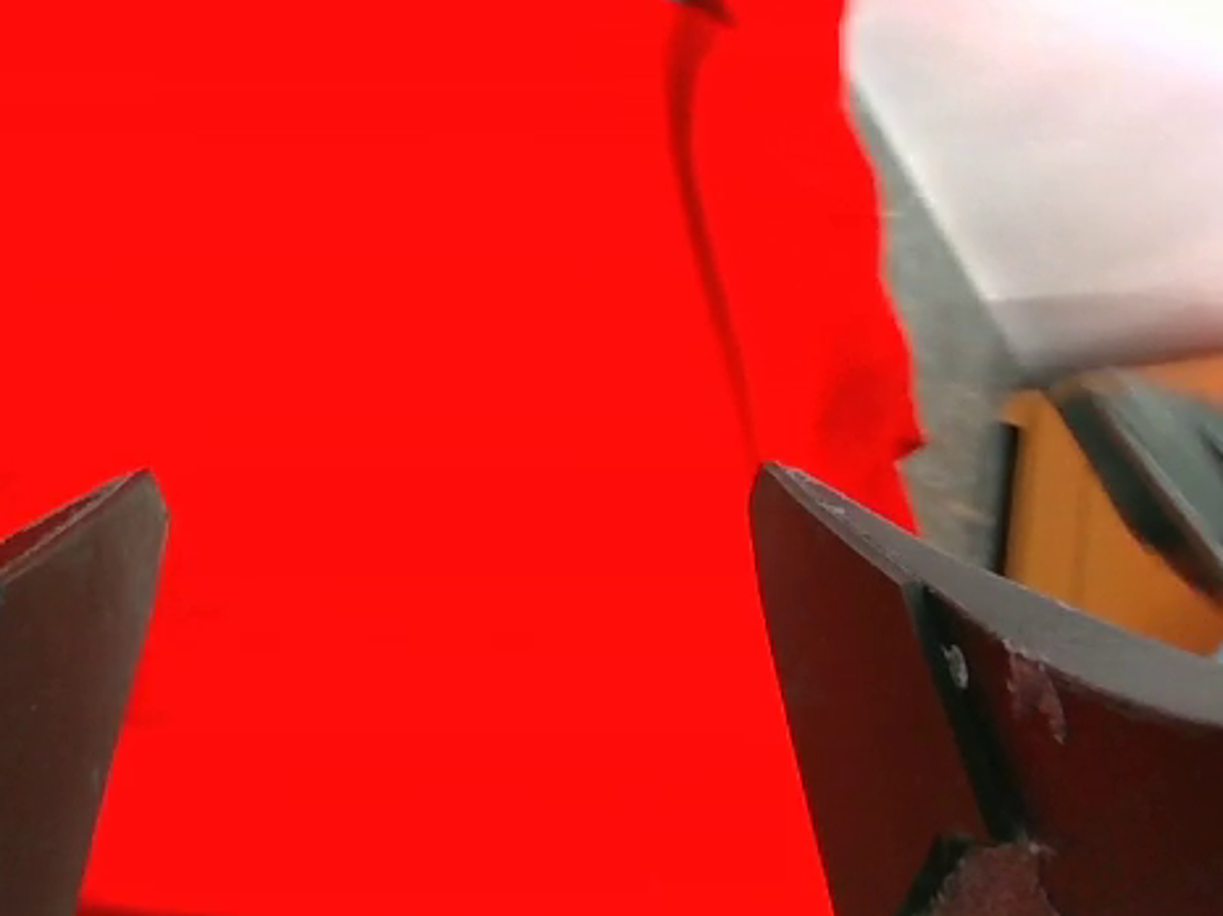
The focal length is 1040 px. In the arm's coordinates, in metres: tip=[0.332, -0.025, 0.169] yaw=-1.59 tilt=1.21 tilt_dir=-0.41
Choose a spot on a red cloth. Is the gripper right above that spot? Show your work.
Red cloth: pixel (282, 175)
Where the gripper would land: (24, 516)
Error right in the image ≈ 0.071 m
Error up in the image ≈ 0.106 m
Image right, in the arm's axes = (cos(yaw), sin(yaw)) = (cos(-1.59), sin(-1.59)) = (-0.019, -1.000)
Image up, in the arm's axes = (-sin(yaw), cos(yaw)) = (1.000, -0.019)
Move = error right · image right + error up · image up = 0.071 · (-0.019, -1.000) + 0.106 · (1.000, -0.019) = (0.105, -0.073) m
New position = tip + move = (0.332, -0.025) + (0.105, -0.073) = (0.437, -0.098) m
Distance to move = √(0.105² + (-0.073)²) = 0.128 m
Lined up (within 0.02 m)? 0.128 ≥ 0.02, so no
